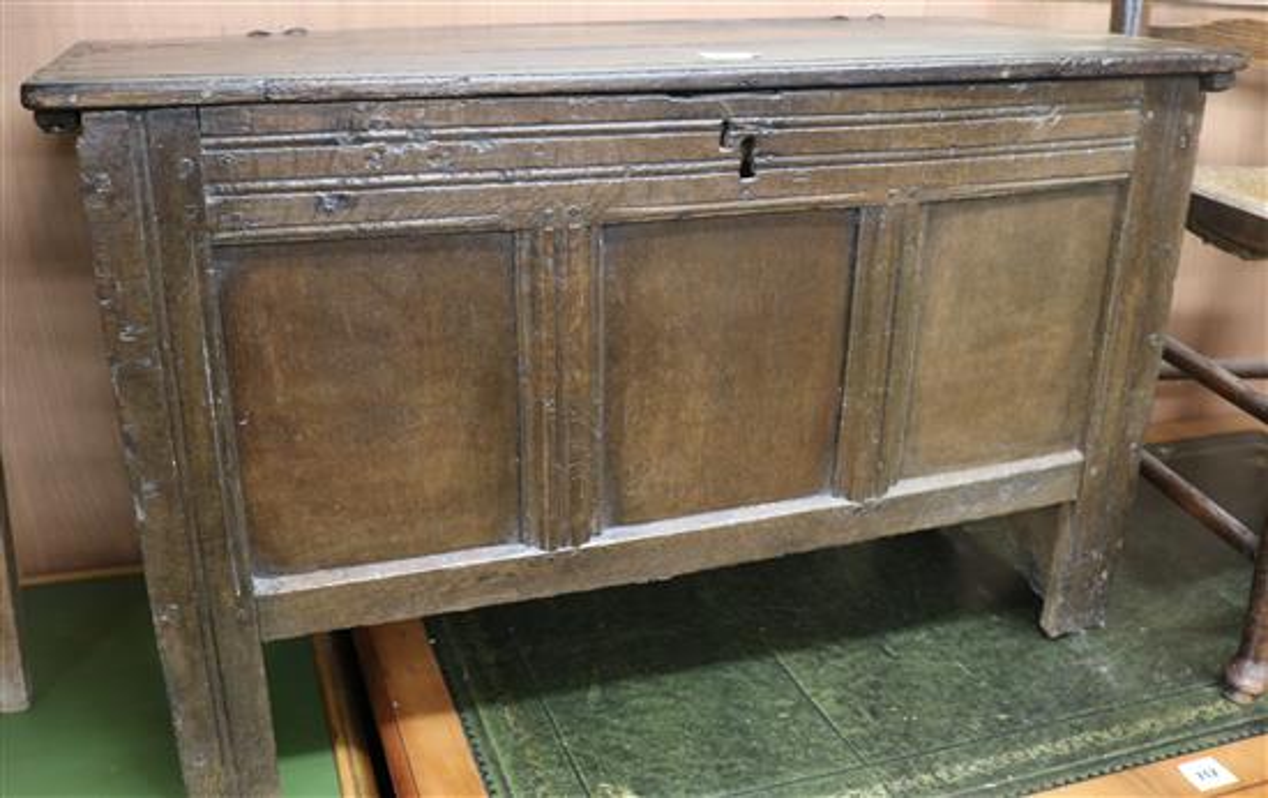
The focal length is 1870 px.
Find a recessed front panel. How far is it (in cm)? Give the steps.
Location: (374, 397)
Edges: (367, 561), (376, 241)
Apparent size = √((376 − 367)² + (561 − 241)²) = 320 px
Physical size ≈ 29.0 cm
Depth = focal length × physical size ÷ apparent size = 1870 × 29.0 ÷ 320 = 169.5 cm
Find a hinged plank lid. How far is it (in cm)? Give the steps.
Location: (595, 65)
Edges: (24, 93), (1232, 56)
Apparent size = √((1232 − 24)² + (93 − 56)²) = 1209 px
Physical size ≈ 112.0 cm
Depth = focal length × physical size ÷ apparent size = 1870 × 112.0 ÷ 1209 = 173.2 cm
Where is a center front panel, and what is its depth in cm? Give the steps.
Location: (722, 360)
Edges: (672, 517), (766, 215)
Apparent size = √((766 − 672)² + (517 − 215)²) = 316 px
Physical size ≈ 30.4 cm
Depth = focal length × physical size ÷ apparent size = 1870 × 30.4 ÷ 316 = 179.9 cm
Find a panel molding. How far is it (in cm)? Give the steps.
Location: (559, 379)
Edges: (559, 213), (561, 547)
Apparent size = √((561 − 559)² + (547 − 213)²) = 334 px
Physical size ≈ 31.0 cm
Depth = focal length × physical size ÷ apparent size = 1870 × 31.0 ÷ 334 = 173.6 cm
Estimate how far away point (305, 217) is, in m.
1.606
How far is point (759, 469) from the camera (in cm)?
186.1
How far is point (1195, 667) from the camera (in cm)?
204.3
